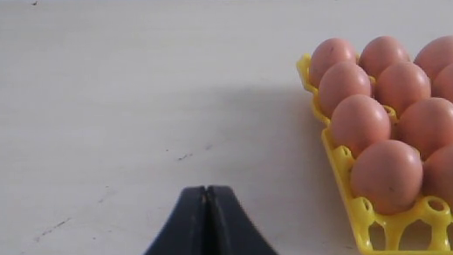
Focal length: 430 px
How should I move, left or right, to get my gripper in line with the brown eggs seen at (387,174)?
Right.
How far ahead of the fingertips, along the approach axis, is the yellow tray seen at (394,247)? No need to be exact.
Approximately 12 cm.
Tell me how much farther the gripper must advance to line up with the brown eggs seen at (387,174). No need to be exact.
Approximately 14 cm.
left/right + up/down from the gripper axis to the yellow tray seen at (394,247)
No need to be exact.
Right by 12 cm and down by 11 cm.
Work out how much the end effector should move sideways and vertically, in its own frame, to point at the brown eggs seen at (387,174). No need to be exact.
Right by 11 cm and down by 6 cm.
